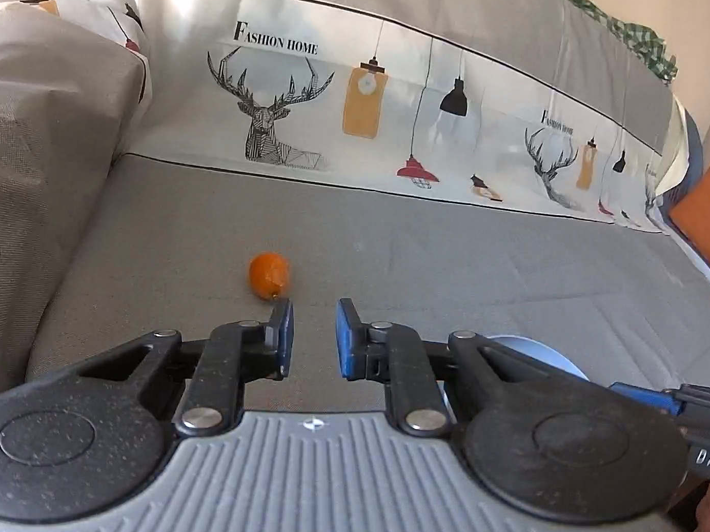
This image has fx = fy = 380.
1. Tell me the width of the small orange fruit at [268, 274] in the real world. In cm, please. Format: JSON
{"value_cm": 3.3}
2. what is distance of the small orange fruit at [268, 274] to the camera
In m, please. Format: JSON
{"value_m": 0.303}
